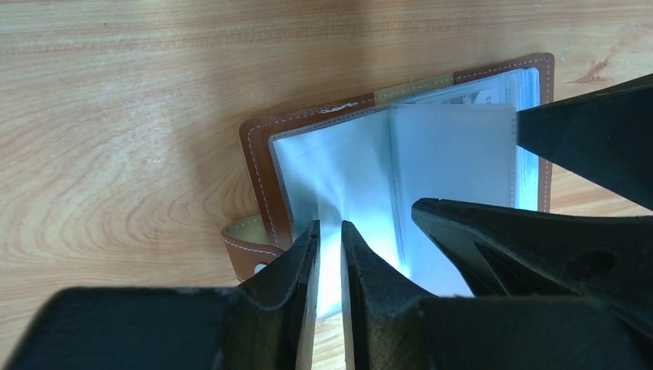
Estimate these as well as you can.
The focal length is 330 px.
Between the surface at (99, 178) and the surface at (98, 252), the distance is 3.1 cm.
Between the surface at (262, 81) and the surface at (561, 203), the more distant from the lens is the surface at (561, 203).
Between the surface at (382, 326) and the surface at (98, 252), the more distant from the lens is the surface at (98, 252).
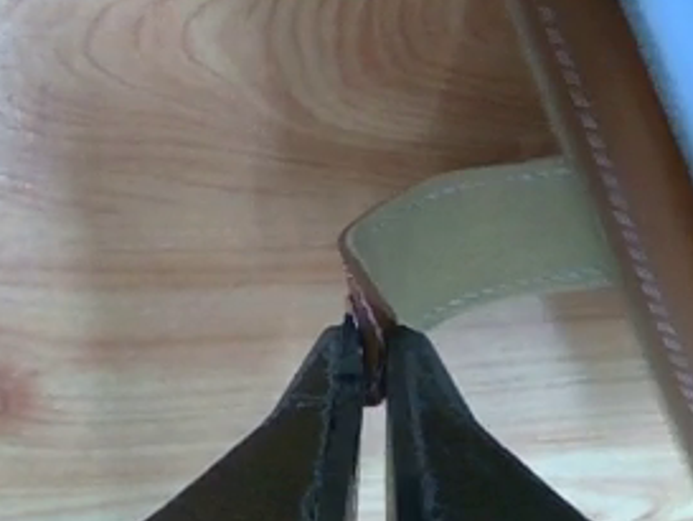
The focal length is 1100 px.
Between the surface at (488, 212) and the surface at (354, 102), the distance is 2.7 cm.
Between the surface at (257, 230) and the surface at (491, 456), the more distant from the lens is the surface at (257, 230).
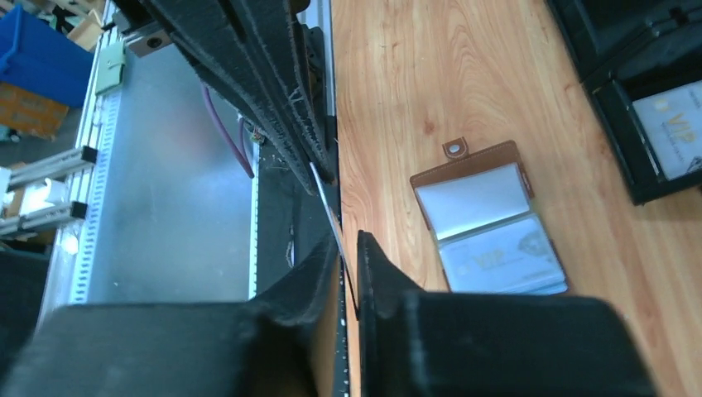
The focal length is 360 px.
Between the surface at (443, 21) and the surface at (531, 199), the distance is 24.4 cm.
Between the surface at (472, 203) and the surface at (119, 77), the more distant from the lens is the surface at (119, 77).
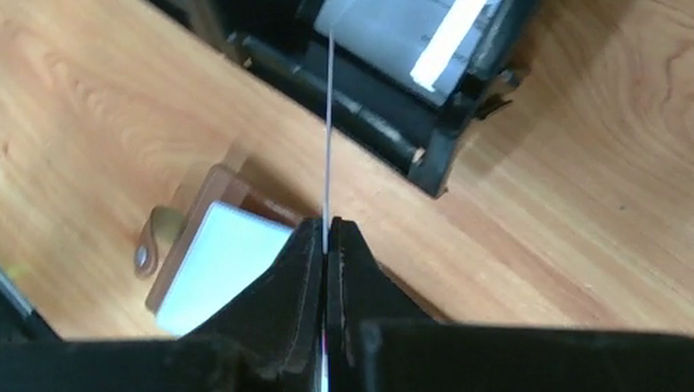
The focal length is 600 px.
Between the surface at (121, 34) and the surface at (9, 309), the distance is 23.1 cm.
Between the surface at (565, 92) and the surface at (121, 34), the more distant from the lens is the surface at (121, 34).
